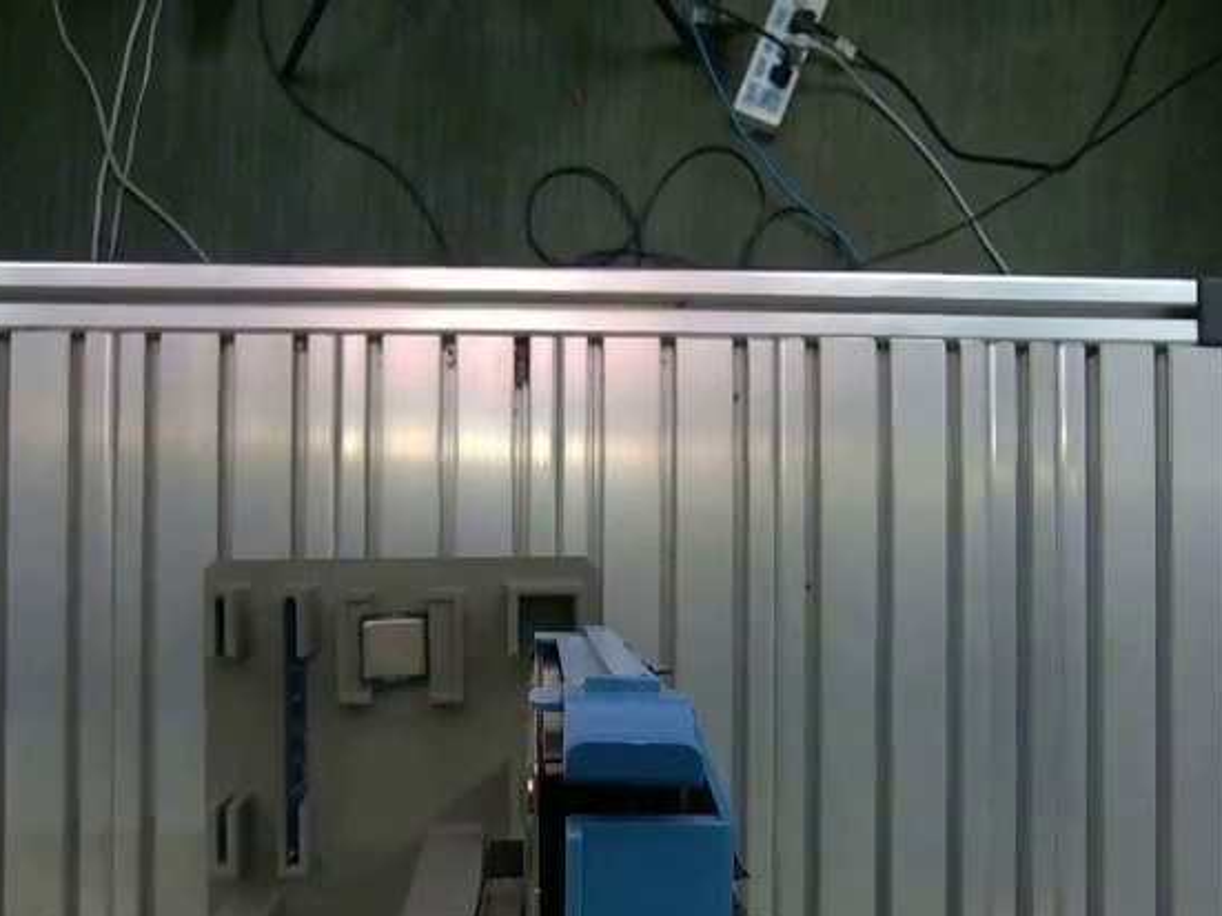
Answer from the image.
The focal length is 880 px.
Query: gripper aperture needed for the small square silver chip (metres)? Number only.
Result: 0.033
Query: Between the desk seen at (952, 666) and the grey holder seen at (398, 755), how far is it (metres)? Number only.
Result: 0.306
